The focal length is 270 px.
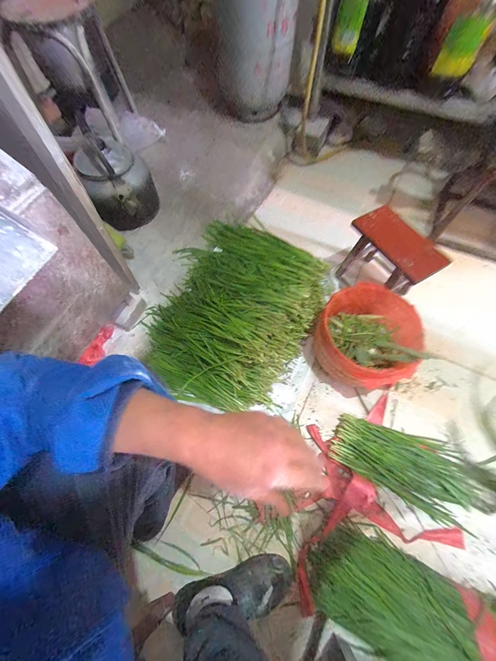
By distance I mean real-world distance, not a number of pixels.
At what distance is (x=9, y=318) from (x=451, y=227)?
1.374 metres

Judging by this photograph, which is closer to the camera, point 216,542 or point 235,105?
point 216,542

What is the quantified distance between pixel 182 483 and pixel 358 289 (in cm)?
74.9

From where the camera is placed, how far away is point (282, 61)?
1093 millimetres

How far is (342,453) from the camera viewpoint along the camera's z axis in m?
0.760

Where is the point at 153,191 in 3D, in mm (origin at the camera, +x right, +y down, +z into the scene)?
(-363, -530, 1014)

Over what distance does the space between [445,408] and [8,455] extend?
1.020 metres

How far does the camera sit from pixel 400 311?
787 millimetres

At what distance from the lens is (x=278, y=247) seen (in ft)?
3.392

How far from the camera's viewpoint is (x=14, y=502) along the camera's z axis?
0.991 ft

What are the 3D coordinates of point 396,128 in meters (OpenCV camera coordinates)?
(0.672, -0.910, 1.197)

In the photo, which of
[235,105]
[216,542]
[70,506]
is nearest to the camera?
[70,506]

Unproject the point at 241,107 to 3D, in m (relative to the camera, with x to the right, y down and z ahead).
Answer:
(-0.031, -1.016, 1.206)

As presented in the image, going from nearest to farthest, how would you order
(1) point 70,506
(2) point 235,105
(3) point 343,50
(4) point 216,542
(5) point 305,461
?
(5) point 305,461 → (1) point 70,506 → (4) point 216,542 → (3) point 343,50 → (2) point 235,105

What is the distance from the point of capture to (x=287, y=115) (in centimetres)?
128.8

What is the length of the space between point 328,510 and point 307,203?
1209 millimetres

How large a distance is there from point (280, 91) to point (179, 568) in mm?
1818

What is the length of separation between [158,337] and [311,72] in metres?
1.165

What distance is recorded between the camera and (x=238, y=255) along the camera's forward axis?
104.4cm

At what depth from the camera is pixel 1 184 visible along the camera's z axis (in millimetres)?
461

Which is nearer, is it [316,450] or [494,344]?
[316,450]

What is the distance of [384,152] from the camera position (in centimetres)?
127.7

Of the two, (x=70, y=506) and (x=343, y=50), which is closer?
(x=70, y=506)
